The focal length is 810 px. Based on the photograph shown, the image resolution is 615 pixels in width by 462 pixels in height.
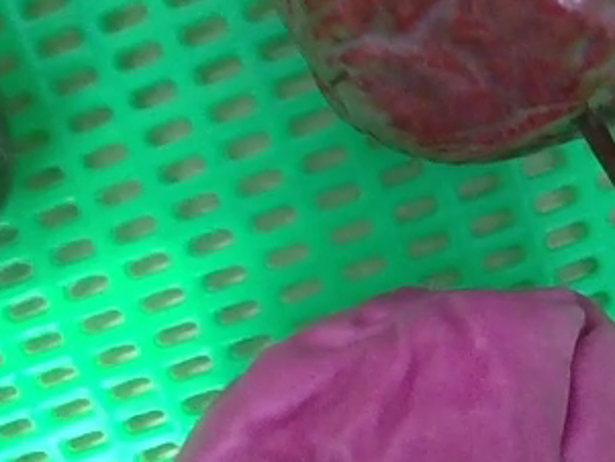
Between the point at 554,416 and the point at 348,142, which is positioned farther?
the point at 348,142

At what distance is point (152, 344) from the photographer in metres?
0.146

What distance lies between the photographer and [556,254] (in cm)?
14.0

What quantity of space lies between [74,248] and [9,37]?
1.46 inches

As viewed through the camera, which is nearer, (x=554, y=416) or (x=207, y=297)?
(x=554, y=416)

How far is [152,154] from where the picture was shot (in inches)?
5.57

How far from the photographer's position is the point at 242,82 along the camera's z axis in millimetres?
139

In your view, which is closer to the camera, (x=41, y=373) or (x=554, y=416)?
(x=554, y=416)

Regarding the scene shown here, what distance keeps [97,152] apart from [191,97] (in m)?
0.019

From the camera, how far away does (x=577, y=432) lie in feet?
0.293

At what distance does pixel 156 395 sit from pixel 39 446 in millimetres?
24

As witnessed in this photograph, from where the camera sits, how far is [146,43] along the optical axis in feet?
0.457

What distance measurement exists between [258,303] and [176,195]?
24mm

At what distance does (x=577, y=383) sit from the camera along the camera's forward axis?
3.70 inches

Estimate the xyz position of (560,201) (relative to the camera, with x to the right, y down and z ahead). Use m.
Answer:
(0.044, -0.005, 0.139)

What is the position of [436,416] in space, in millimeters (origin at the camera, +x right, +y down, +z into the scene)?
(15, 21, 90)

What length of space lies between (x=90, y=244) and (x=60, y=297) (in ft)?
0.037

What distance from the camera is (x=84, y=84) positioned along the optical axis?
0.462 ft

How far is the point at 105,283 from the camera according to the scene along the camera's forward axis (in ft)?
0.475

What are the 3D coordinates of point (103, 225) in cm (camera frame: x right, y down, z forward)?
(-3.6, -0.1, 14.3)
